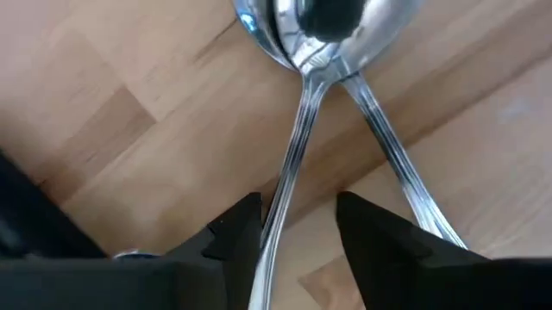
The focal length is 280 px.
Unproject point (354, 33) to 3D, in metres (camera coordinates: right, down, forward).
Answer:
(0.025, -0.041, 0.092)

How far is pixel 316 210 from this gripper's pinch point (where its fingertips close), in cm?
1.1

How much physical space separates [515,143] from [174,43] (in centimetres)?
13.1

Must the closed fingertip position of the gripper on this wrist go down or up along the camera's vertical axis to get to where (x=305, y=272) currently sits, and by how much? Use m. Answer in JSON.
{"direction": "down", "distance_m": 0.034}

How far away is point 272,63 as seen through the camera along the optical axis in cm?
10.0

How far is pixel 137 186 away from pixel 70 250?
0.133ft

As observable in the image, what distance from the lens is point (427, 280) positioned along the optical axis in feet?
0.177

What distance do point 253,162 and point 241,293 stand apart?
55 mm

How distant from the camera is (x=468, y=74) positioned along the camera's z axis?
3.79 inches

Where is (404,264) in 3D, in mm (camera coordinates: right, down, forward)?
(28, 24, 62)

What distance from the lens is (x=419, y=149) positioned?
0.348ft

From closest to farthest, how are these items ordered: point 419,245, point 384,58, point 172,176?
1. point 419,245
2. point 384,58
3. point 172,176

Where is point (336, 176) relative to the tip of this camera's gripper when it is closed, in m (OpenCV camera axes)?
(0.013, -0.012, 0.002)

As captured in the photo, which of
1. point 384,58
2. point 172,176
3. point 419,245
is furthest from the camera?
point 172,176

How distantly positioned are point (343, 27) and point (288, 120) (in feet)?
0.121

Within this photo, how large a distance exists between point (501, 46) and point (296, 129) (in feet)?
0.244

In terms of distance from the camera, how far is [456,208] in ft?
0.369

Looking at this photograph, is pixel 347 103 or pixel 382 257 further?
pixel 347 103

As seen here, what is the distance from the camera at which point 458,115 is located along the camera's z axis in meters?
0.101

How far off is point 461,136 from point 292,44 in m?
0.071

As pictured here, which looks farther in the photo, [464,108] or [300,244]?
[300,244]

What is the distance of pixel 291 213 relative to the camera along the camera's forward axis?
11.8 centimetres

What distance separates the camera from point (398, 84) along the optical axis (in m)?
0.099

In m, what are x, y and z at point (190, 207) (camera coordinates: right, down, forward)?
(-0.039, 0.022, 0.122)

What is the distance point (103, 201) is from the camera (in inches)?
4.88

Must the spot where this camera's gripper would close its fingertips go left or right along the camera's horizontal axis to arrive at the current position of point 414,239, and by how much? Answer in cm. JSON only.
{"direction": "right", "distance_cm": 2.2}
